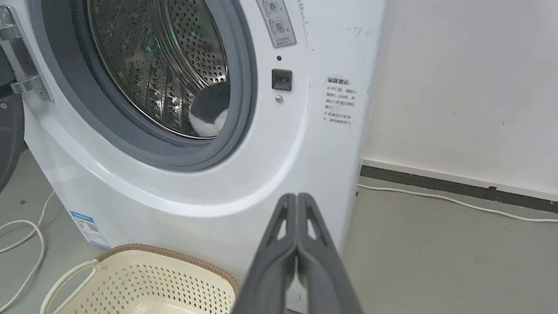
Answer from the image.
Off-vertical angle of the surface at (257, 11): 1 deg
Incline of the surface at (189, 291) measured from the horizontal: 79 deg
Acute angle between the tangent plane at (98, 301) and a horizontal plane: 86 deg
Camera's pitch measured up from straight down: 56 deg
